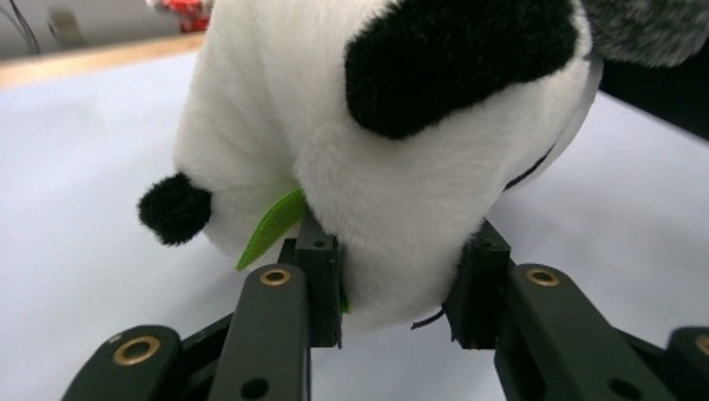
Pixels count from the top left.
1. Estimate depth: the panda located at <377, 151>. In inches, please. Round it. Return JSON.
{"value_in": 4}
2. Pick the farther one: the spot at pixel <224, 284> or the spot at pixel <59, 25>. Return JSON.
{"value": "spot at pixel <59, 25>"}
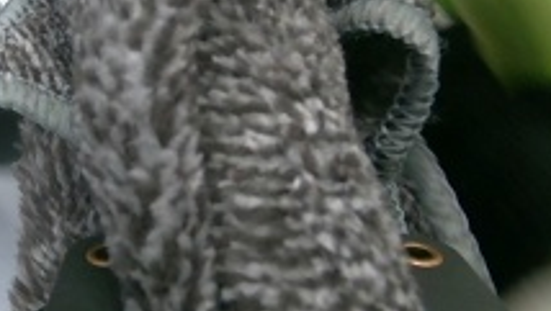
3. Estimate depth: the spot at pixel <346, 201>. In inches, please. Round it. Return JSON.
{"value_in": 3}
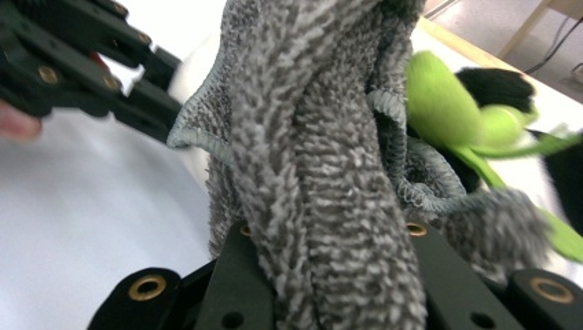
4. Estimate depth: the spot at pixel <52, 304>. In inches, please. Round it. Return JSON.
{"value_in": 6}
